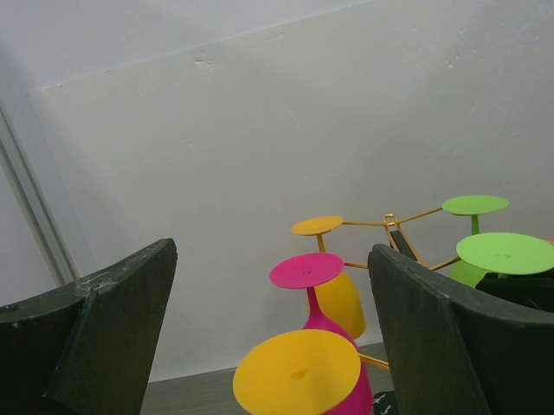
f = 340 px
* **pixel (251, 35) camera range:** 0.535 metres.
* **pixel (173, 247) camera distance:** 0.147 metres.
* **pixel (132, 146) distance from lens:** 0.585 metres.
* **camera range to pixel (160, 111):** 0.569 metres.
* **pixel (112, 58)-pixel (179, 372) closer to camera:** Pixel (112, 58).
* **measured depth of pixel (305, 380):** 0.189 metres.
